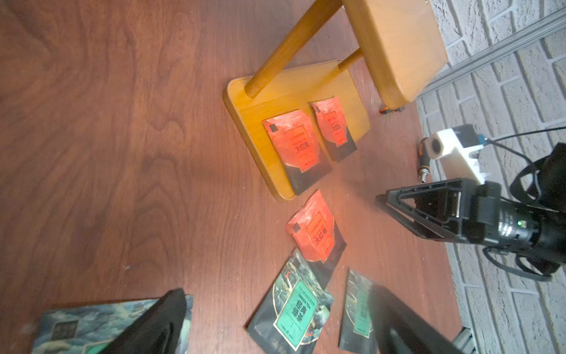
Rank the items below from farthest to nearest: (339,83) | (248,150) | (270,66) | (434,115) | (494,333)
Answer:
(434,115) → (494,333) → (339,83) → (248,150) → (270,66)

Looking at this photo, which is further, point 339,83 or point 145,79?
point 339,83

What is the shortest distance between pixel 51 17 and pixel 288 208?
24.0 centimetres

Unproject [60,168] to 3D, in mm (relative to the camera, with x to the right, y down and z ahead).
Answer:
(-139, -8, 126)

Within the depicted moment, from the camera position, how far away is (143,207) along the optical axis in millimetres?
148

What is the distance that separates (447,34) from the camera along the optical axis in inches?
22.08

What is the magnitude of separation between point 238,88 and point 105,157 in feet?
0.437

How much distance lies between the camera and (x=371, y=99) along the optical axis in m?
0.460

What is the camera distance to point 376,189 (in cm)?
38.2

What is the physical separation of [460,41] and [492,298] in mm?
687

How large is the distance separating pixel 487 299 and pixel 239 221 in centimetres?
76.7

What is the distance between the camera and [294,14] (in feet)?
1.081

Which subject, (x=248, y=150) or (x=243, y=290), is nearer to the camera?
(x=243, y=290)

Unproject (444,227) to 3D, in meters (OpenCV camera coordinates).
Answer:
(0.205, 0.052, 0.244)

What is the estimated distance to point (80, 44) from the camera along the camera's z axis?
0.145 meters

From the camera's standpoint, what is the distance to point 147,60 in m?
0.172

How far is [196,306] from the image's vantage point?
0.154 m
